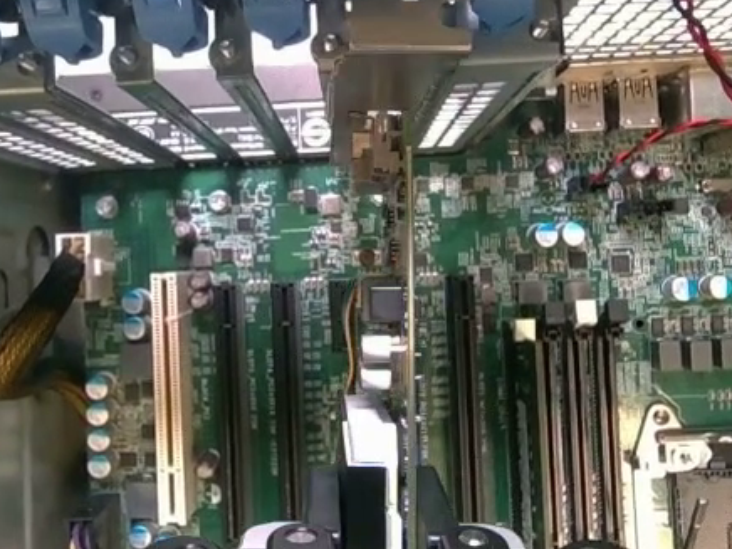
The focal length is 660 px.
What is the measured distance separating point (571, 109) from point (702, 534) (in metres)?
0.153

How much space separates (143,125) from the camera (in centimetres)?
17.5

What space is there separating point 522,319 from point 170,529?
0.146 metres

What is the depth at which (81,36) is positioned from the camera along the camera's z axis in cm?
11.7

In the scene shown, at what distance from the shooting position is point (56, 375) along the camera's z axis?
0.222 m

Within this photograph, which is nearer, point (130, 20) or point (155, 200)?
point (130, 20)

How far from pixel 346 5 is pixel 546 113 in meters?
0.128

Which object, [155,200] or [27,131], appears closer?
[27,131]

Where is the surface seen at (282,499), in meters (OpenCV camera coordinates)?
(-0.030, 0.080, 0.238)

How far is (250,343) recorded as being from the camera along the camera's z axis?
238mm

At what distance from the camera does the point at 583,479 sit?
0.778 ft

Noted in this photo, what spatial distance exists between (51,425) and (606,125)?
21.9cm

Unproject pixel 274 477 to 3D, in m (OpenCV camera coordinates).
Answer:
(-0.033, 0.073, 0.239)

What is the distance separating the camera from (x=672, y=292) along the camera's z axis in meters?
0.235

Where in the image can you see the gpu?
(407, 311)

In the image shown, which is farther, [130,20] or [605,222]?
[605,222]

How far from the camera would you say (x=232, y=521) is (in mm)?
236

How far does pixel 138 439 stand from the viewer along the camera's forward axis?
9.35 inches
